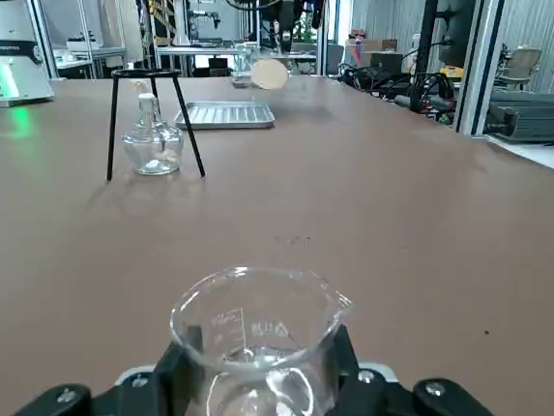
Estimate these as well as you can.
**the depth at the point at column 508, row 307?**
9.7 in.

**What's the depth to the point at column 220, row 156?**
22.2 in.

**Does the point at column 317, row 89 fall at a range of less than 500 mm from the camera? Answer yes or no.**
No.

